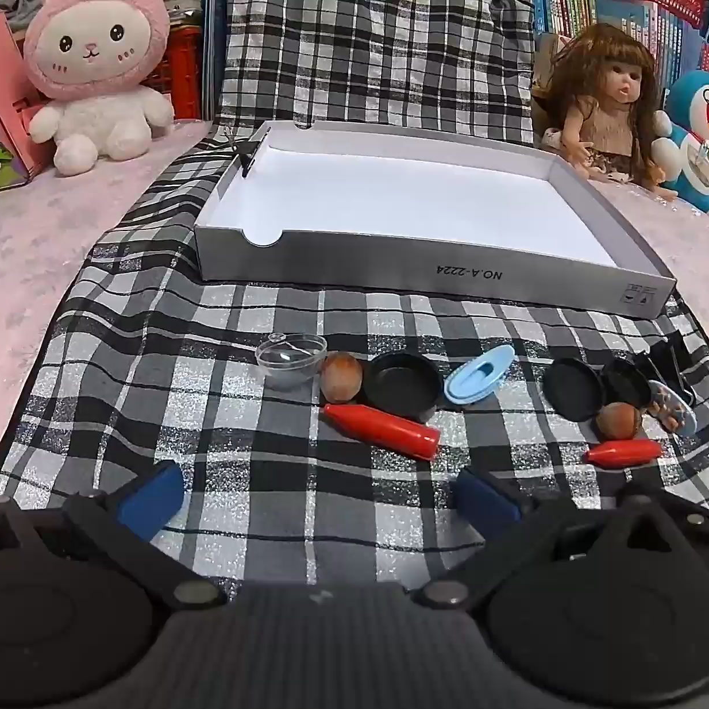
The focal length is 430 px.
If a background remover erased everything farther away than the nearer of the pink bunny plush and the round black lid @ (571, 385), would the pink bunny plush be erased?
yes
Turn this picture upside down. Is the round black lid then on the left or right of the brown hazelnut-like nut @ (342, 372)?
left
If the picture were gradually cropped from its right side, which of the brown hazelnut-like nut @ (342, 372) or the pink bunny plush would survive longer?
the pink bunny plush
If the image is rotated 180 degrees, which side of the pink bunny plush does the round black lid end up on: left or right?
left
In a re-render with exponential distance fog, which would show stronger contrast, the pink bunny plush or the round black lid?
the round black lid
For someone being photographed and looking back at this camera, is the black-and-white checked cloth @ (147, 374) on their left or right?
right
